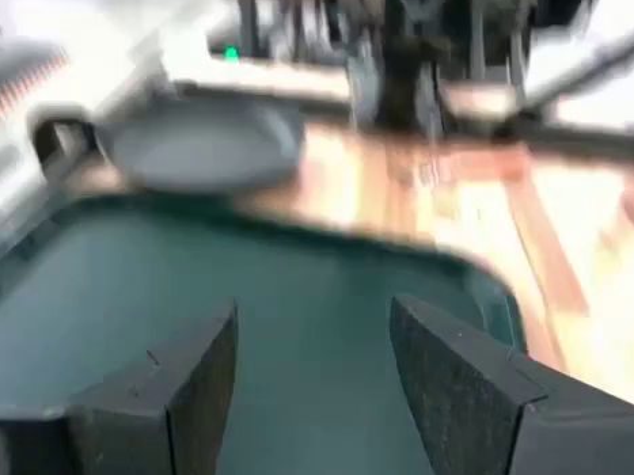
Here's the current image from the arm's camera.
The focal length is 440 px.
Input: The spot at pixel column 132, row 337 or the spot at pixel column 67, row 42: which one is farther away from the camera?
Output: spot at pixel column 67, row 42
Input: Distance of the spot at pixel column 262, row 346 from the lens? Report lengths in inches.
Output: 13.5
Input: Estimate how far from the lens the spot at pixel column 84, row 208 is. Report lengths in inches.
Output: 17.3
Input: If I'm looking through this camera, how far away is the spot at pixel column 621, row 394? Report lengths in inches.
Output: 13.6
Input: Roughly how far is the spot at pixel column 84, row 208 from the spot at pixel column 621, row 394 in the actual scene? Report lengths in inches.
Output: 19.7
